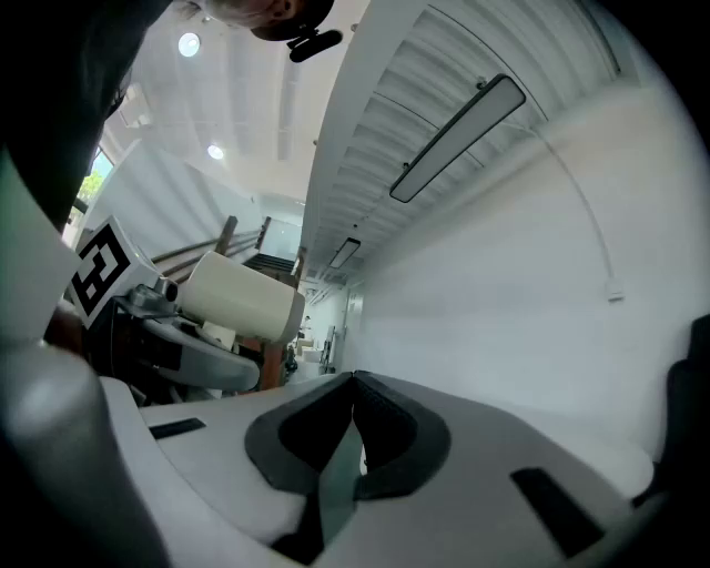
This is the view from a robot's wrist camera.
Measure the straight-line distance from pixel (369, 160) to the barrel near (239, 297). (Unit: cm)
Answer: Estimated: 194.0 centimeters.
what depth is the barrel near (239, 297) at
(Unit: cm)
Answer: 14.1 centimeters or so.
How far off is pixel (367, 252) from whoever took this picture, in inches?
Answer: Roughly 141.9 inches.
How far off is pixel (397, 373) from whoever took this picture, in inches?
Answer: About 75.0 inches.
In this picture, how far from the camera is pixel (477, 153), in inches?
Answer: I'd estimate 44.7 inches.
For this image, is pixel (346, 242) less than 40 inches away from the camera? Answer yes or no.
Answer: no
